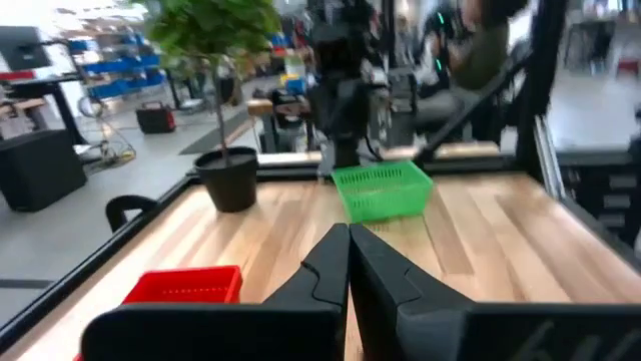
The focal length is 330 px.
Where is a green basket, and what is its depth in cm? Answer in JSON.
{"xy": [377, 182], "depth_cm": 64.1}
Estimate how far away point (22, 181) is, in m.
2.55
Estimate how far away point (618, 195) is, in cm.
66.0
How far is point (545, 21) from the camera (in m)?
0.56
